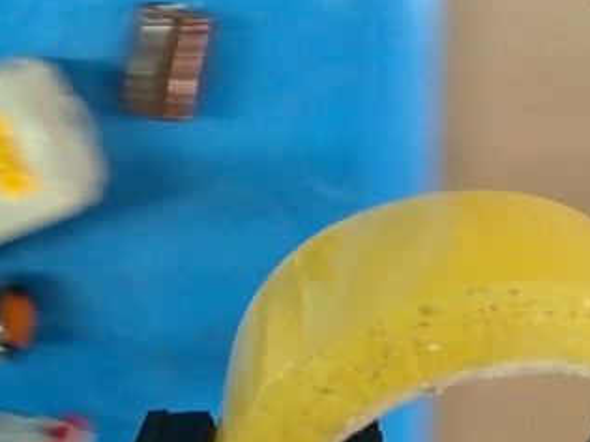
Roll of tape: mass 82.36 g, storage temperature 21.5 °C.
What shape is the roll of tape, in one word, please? Ring
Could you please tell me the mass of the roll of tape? The mass of the roll of tape is 82.36 g.
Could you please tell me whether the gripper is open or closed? The gripper appears to be partly open, with its dark fingers apart on either side of the tape's wall.
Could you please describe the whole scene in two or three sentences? A large roll of yellow tape fills the lower right of the view, close to the camera, with dark parts visible at the bottom edge. Behind it is a blue surface holding several blurry objects, including a whitish item with a yellow patch, a brown and grey item, and a small orange item. A plain beige-brown area runs along the right side.
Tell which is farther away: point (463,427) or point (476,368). Point (463,427).
